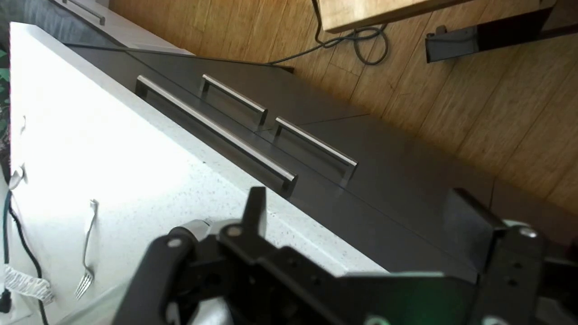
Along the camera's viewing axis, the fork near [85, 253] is 0.648 m out.
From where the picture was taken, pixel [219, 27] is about 1.527 m away.
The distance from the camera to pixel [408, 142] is 0.917 m.
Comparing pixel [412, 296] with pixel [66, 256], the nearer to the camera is pixel [412, 296].
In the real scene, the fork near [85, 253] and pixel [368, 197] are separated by 0.554 m, point to point.
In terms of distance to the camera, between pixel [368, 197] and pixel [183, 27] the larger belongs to pixel [183, 27].
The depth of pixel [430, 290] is 0.091 m.
